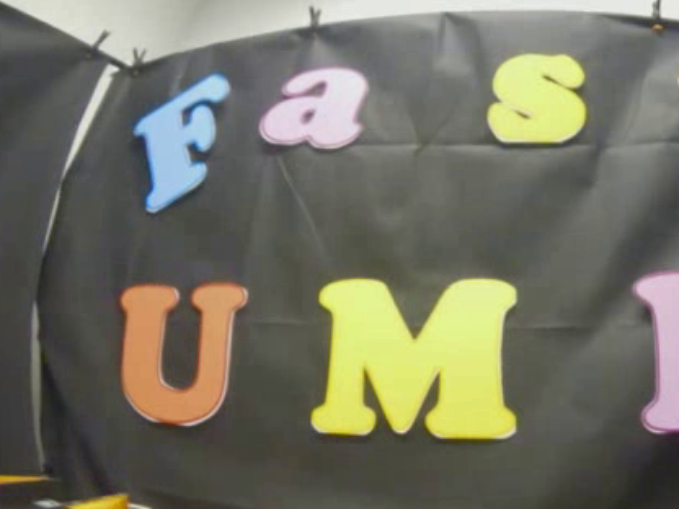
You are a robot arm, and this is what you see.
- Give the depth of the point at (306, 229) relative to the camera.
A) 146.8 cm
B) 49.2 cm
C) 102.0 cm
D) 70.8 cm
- C
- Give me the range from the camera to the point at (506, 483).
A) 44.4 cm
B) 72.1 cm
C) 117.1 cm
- B
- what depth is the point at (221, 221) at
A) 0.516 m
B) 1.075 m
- B
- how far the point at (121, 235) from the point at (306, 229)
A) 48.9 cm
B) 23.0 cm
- A
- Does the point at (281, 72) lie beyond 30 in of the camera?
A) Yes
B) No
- A
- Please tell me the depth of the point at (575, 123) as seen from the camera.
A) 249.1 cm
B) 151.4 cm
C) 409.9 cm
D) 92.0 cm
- D
